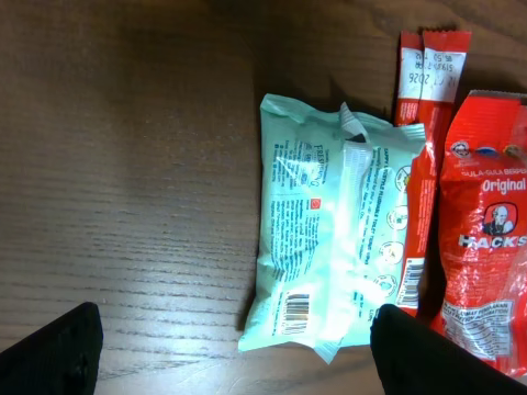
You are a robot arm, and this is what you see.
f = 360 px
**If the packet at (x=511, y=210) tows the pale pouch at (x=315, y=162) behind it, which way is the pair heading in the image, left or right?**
right

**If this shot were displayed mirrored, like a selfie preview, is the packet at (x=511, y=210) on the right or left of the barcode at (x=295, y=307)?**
left

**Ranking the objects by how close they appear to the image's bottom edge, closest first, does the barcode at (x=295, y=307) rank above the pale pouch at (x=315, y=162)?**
yes

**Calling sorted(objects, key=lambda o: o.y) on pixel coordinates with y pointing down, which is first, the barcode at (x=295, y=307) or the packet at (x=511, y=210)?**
the packet

